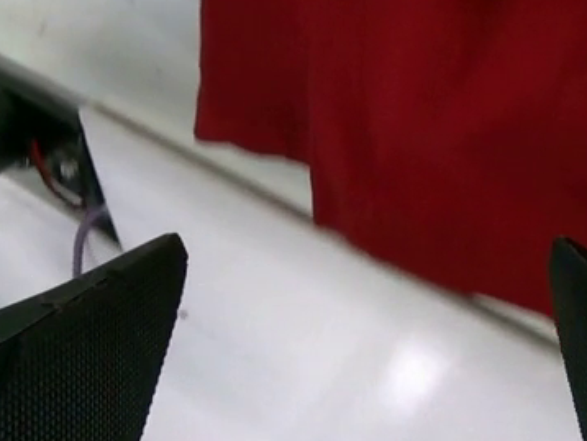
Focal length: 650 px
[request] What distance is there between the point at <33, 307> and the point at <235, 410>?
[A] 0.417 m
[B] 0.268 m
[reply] [A]
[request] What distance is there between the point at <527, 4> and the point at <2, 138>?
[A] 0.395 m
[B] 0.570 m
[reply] [A]
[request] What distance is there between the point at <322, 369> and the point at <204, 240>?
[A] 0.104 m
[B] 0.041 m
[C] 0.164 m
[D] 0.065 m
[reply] [A]
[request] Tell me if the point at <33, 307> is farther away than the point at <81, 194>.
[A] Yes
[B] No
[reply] [B]
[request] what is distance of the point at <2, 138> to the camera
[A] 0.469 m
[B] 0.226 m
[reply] [A]
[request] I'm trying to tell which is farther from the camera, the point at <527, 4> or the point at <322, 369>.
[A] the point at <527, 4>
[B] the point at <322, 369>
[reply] [B]
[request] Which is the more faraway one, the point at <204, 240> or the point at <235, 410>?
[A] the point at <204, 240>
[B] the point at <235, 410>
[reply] [B]
